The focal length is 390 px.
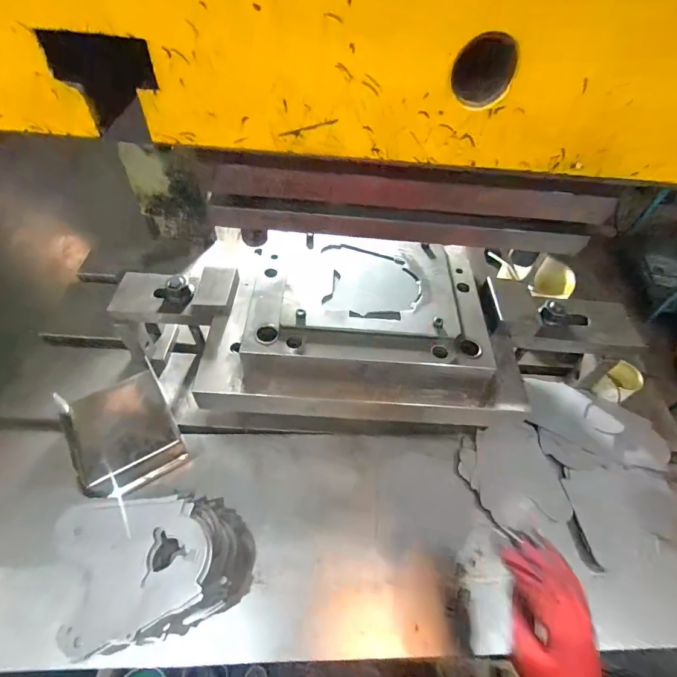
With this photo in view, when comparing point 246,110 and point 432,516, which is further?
point 432,516

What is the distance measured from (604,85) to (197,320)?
526 millimetres

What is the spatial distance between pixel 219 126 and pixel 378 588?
0.543 m

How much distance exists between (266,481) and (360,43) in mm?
532

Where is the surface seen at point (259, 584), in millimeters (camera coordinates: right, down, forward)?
(-99, 310, 488)

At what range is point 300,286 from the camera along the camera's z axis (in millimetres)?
532

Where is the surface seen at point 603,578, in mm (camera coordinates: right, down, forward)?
(348, 316, 510)

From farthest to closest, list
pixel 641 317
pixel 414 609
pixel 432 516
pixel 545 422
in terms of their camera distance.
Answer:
1. pixel 641 317
2. pixel 545 422
3. pixel 432 516
4. pixel 414 609

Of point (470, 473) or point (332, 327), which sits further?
point (470, 473)

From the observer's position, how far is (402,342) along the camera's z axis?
494mm

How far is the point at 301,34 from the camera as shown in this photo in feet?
0.467

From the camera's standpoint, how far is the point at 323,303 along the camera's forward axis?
519 millimetres

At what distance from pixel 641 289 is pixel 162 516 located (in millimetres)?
2305

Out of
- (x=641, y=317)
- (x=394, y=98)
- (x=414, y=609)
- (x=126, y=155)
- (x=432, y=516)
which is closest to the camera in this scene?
(x=394, y=98)

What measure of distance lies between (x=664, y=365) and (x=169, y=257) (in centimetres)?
214.0

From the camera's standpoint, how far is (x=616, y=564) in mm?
513

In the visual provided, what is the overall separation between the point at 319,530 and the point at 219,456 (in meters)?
0.182

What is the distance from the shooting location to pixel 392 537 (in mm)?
539

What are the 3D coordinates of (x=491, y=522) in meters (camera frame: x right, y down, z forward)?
(0.212, 0.255, 0.537)

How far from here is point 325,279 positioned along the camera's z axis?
0.545 m

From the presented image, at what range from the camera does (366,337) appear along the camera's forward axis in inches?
19.60

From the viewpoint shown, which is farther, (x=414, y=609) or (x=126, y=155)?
(x=126, y=155)

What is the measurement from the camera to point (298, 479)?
0.567 metres
